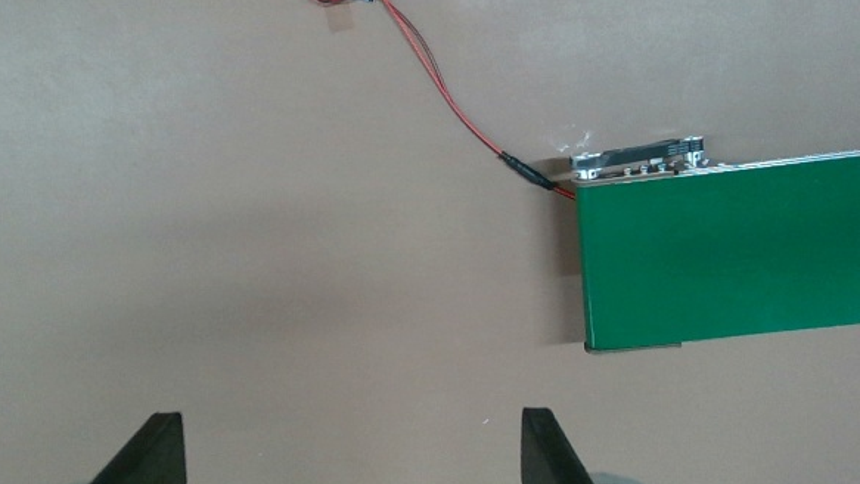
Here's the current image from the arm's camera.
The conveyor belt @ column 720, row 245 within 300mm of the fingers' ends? No.
